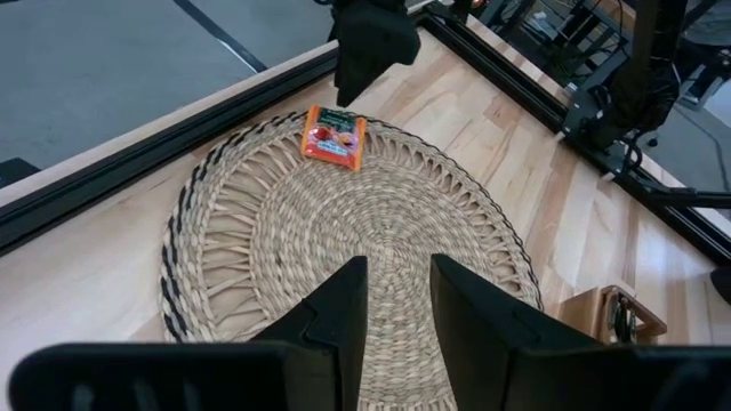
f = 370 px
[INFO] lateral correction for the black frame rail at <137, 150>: 199 millimeters left.
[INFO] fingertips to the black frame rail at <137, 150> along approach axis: 201 millimeters.
